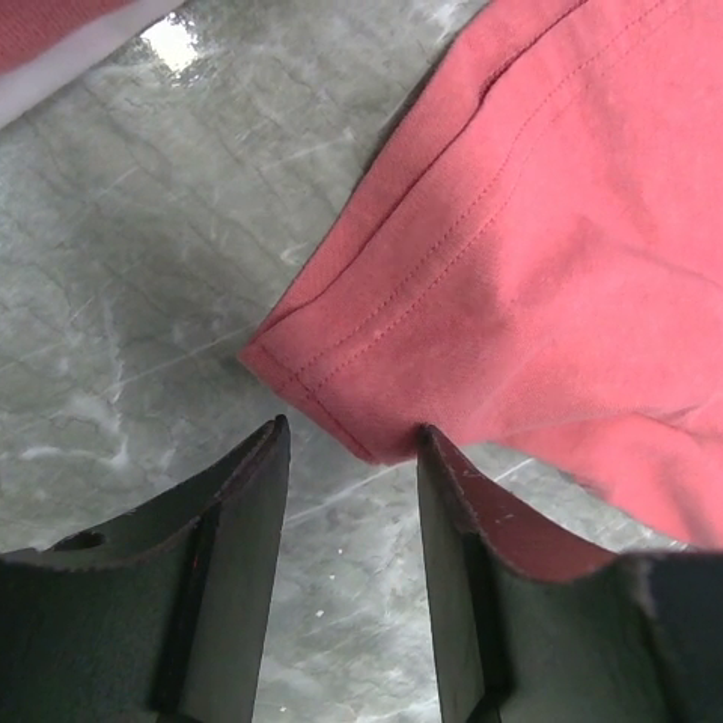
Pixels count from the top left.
How far is the red fabric seen at 591,267 beyond where the jaws currently end, along the gripper axis? 64 millimetres.
Relative to the gripper, is the red fabric seen at 591,267 on the left? Write 1 for yes and 0 for no. 0
